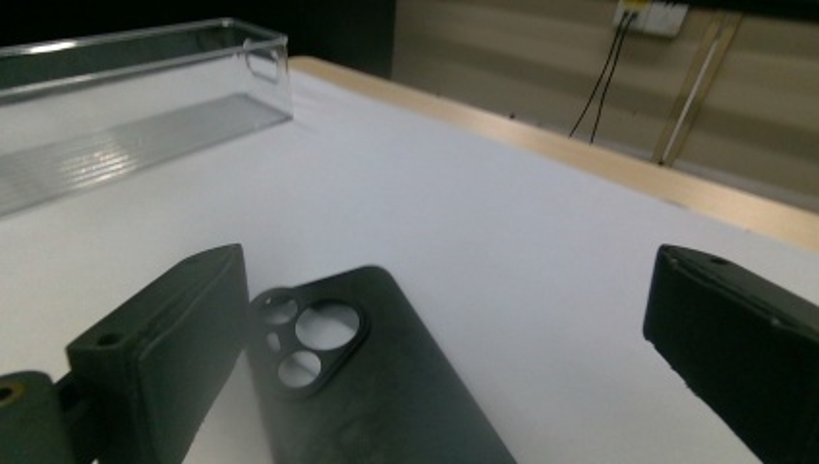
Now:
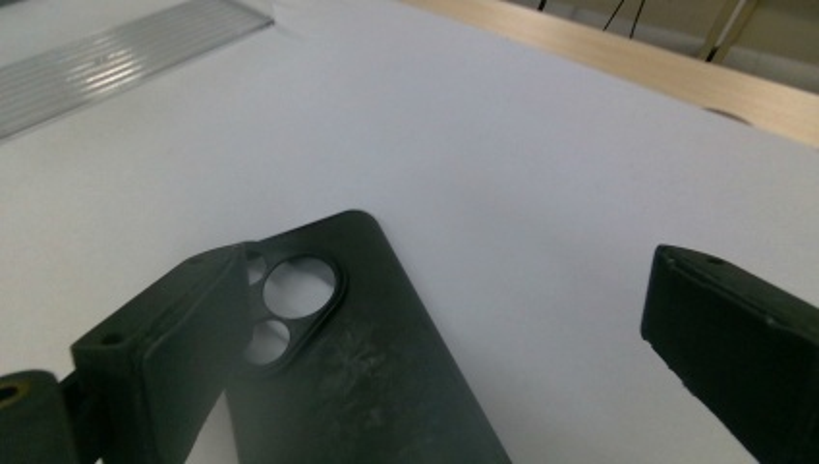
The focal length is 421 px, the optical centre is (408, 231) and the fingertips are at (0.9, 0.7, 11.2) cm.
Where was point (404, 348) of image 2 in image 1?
[422, 375]
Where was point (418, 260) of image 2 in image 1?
[428, 308]
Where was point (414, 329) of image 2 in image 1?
[429, 359]
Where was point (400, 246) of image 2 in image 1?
[412, 297]
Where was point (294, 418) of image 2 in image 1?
[327, 433]
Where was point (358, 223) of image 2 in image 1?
[375, 276]
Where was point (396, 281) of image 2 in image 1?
[412, 322]
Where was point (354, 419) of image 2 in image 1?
[380, 432]
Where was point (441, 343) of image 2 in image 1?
[454, 371]
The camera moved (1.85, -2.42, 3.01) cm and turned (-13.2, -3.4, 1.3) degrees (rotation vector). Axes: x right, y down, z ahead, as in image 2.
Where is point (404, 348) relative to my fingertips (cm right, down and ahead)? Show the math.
Same point in image 1: (422, 375)
Lens distortion: small
Corrected for the turn = (422, 375) rotated by (13.2, 3.4, -1.3) degrees = (448, 273)
Parallax in y = 273 - 348 = -75 px
Pixels from centre = 273 - 231 = 42 px
Depth = (focal length * move down - pixels from centre * move ahead) / parallax = (421 * (-2.42) - 42 * 3.01) / (-75) = (-1018.82 - 126.42) / (-75) = -1145.24 / (-75) = 15.3 cm
Right of the camera = (x - centre x) * depth / focal length = (404 - 408) * 15.3 / 421 = -0.1 cm
Down from the camera = (y - centre y) * depth / focal length = (348 - 231) * 15.3 / 421 = 4.3 cm
From the fingertips = (right, down, depth) - fingertips = (-0.1, 4.3, 15.3) - (0.9, 0.7, 11.2) = (-1.0, 3.6, 4.1) cm
If I closed now, would that point be between the fingertips? no
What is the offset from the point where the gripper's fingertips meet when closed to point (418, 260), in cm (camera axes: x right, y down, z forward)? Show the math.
Same point in image 1: (428, 308)
Lens distortion: small
Corrected for the turn = (428, 308) rotated by (13.2, 3.4, -1.3) degrees = (453, 210)
Parallax in y = 210 - 260 = -50 px
Pixels from centre = 210 - 231 = -21 px
Depth = (focal length * move down - pixels from centre * move ahead) / parallax = (421 * (-2.42) - (-21) * 3.01) / (-50) = (-1018.82 - (-63.21)) / (-50) = -955.61 / (-50) = 19.1 cm
Right of the camera = (x - centre x) * depth / focal length = (418 - 408) * 19.1 / 421 = 0.5 cm
Down from the camera = (y - centre y) * depth / focal length = (260 - 231) * 19.1 / 421 = 1.3 cm
From the fingertips = (right, down, depth) - fingertips = (0.5, 1.3, 19.1) - (0.9, 0.7, 11.2) = (-0.4, 0.6, 7.9) cm
If I closed now, would that point be between the fingertips? no
